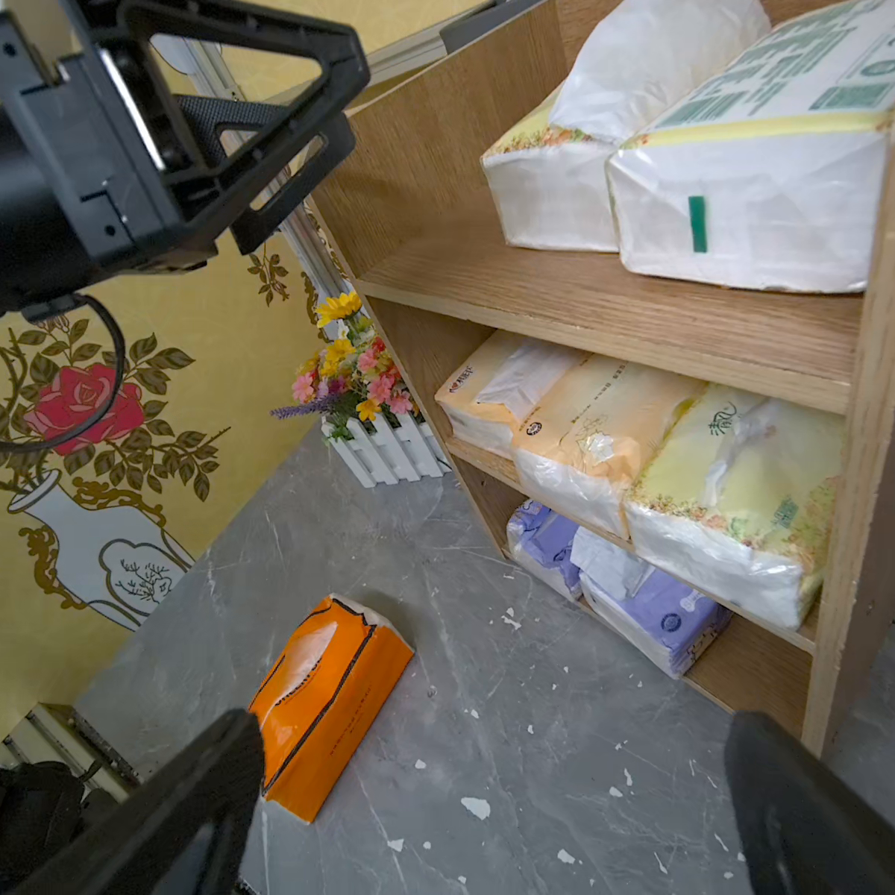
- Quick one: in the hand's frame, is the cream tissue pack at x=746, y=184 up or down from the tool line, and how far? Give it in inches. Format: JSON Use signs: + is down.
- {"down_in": -3.4}
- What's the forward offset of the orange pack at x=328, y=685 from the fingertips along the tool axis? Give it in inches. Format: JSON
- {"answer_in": 9.3}
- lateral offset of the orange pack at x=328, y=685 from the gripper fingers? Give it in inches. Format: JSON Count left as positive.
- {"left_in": 5.4}
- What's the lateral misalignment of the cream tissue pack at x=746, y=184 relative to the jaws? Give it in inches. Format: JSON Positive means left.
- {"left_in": -3.3}
